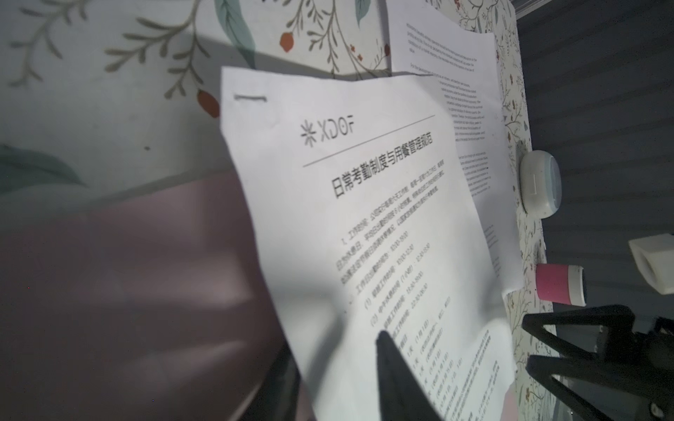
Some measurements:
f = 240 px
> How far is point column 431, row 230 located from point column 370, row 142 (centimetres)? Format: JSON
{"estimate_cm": 7.6}
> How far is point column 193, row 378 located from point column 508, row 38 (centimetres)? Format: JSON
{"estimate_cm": 57.2}
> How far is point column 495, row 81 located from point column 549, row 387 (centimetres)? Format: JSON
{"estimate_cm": 32.8}
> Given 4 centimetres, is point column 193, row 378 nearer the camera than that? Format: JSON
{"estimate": false}
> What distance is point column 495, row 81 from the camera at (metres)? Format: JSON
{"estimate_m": 0.321}
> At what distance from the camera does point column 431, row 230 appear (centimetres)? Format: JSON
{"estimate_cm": 16.5}
